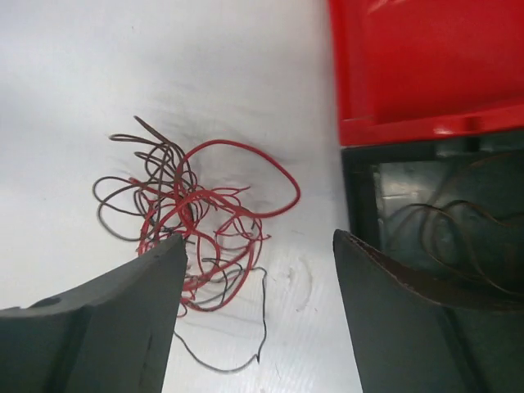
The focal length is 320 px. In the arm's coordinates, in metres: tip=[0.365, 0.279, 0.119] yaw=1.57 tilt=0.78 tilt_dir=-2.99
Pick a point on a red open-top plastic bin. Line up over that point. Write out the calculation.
Red open-top plastic bin: at (430, 69)
Where the gripper would land: (280, 209)
Error right in the image ≈ 0.103 m
Error up in the image ≈ 0.099 m
Image right, in the arm's axes = (cos(yaw), sin(yaw)) = (cos(1.57), sin(1.57)) = (0.001, 1.000)
Image up, in the arm's axes = (-sin(yaw), cos(yaw)) = (-1.000, 0.001)
Move = error right · image right + error up · image up = 0.103 · (0.001, 1.000) + 0.099 · (-1.000, 0.001) = (-0.099, 0.103) m
Target = tip + move = (0.365, 0.279) + (-0.099, 0.103) = (0.266, 0.382) m
Length of the move = √((-0.099)² + 0.103²) = 0.143 m
Lined up before the move (within 0.02 m)? 0.143 ≥ 0.02, so no
